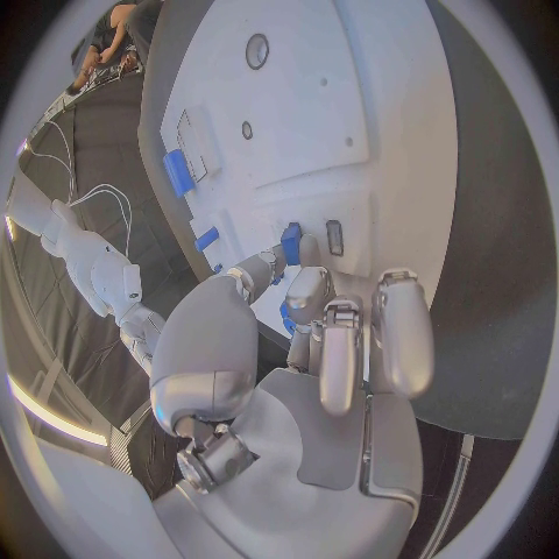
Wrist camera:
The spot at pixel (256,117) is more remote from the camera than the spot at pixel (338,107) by 0.032 metres.
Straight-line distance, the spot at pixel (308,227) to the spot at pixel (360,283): 0.061 metres.
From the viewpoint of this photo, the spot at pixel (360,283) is 0.130 metres away.
